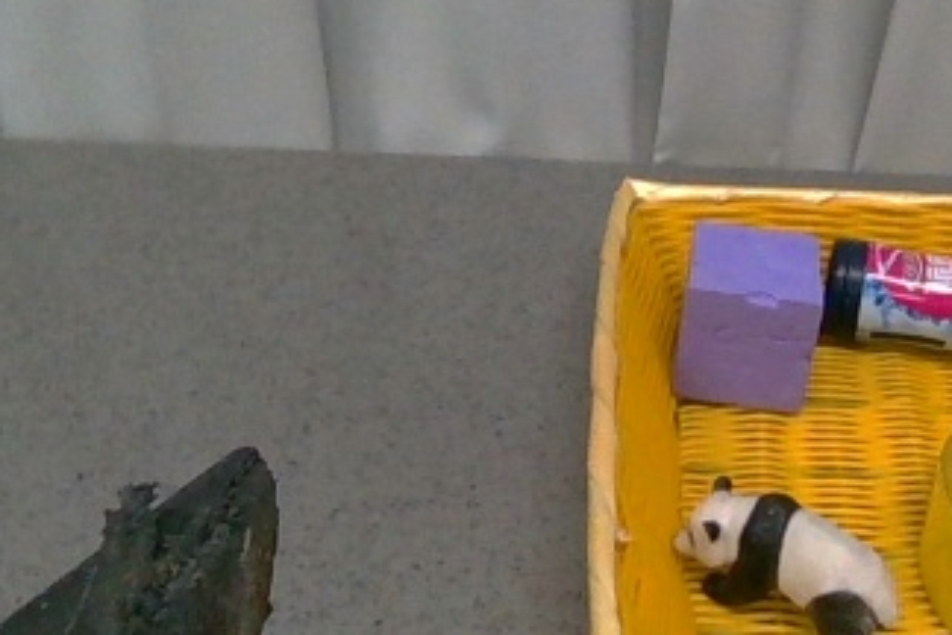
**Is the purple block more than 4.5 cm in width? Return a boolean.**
True

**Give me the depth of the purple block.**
49.9 cm

